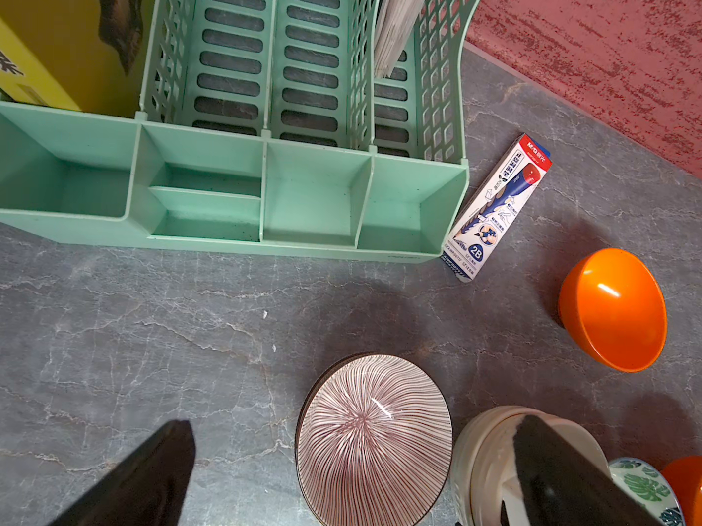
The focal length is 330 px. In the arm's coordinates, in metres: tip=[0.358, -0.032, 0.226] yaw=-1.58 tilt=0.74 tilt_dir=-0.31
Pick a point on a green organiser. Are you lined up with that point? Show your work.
Green organiser: pixel (274, 152)
Where the gripper would land if lowered straight down: (290, 363)
Error right in the picture ≈ -0.023 m
Error up in the picture ≈ 0.148 m
Picture right, in the arm's axes = (cos(yaw), sin(yaw)) = (cos(-1.58), sin(-1.58)) = (-0.009, -1.000)
Picture up, in the arm's axes = (-sin(yaw), cos(yaw)) = (1.000, -0.009)
Move = error right × picture right + error up × picture up = -0.023 × (-0.009, -1.000) + 0.148 × (1.000, -0.009) = (0.148, 0.022) m
Target = tip + move = (0.358, -0.032) + (0.148, 0.022) = (0.506, -0.010) m
Distance to move = √(0.148² + 0.022²) = 0.150 m
Lined up (within 0.02 m)? 0.150 ≥ 0.02, so no
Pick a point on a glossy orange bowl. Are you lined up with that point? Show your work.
Glossy orange bowl: pixel (611, 305)
Where the gripper would land if lowered straight down: (290, 363)
Error right in the picture ≈ 0.346 m
Error up in the picture ≈ 0.048 m
Picture right, in the arm's axes = (cos(yaw), sin(yaw)) = (cos(-1.58), sin(-1.58)) = (-0.009, -1.000)
Picture up, in the arm's axes = (-sin(yaw), cos(yaw)) = (1.000, -0.009)
Move = error right × picture right + error up × picture up = 0.346 × (-0.009, -1.000) + 0.048 × (1.000, -0.009) = (0.045, -0.346) m
Target = tip + move = (0.358, -0.032) + (0.045, -0.346) = (0.403, -0.378) m
Distance to move = √(0.045² + (-0.346)²) = 0.349 m
Lined up (within 0.02 m)? 0.349 ≥ 0.02, so no
